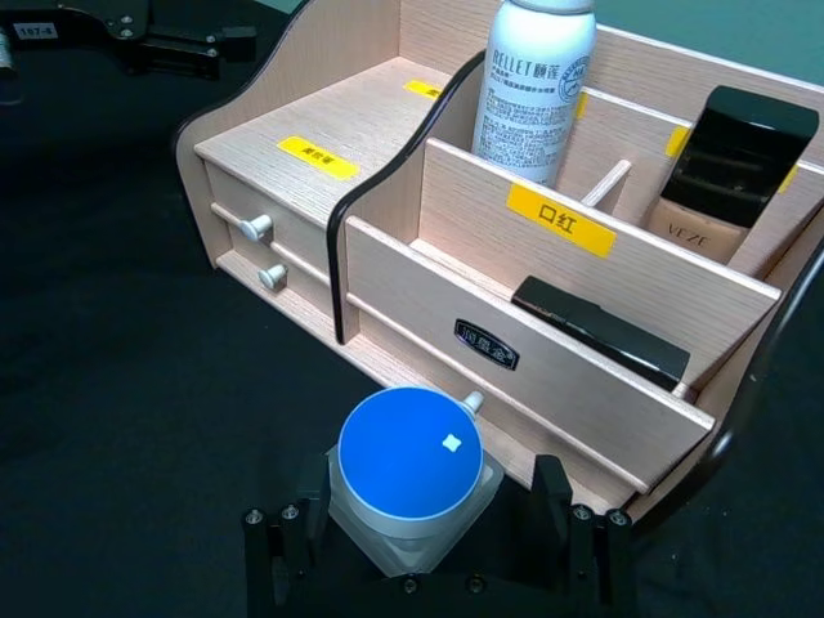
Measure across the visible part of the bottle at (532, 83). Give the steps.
Real span ≈ 4.1 cm
Opposite edges: (486, 71), (578, 95)
Span in the image = √((578 − 486)² + (95 − 71)²) = 95 px
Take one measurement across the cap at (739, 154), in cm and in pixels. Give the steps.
Real span ≈ 3.7 cm
Opposite edges: (693, 131), (785, 177)
Span in the image = √((785 − 693)² + (177 − 131)²) = 103 px
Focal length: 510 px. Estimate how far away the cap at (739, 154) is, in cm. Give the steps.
Depth = focal length × real span / span in the image = 510 × 3.7 / 103 = 18.3 cm
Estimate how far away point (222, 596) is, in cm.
20.1
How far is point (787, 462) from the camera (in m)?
0.249
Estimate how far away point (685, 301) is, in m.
0.201
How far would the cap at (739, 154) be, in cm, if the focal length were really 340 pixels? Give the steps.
Depth = focal length × real span / span in the image = 340 × 3.7 / 103 = 12.2 cm
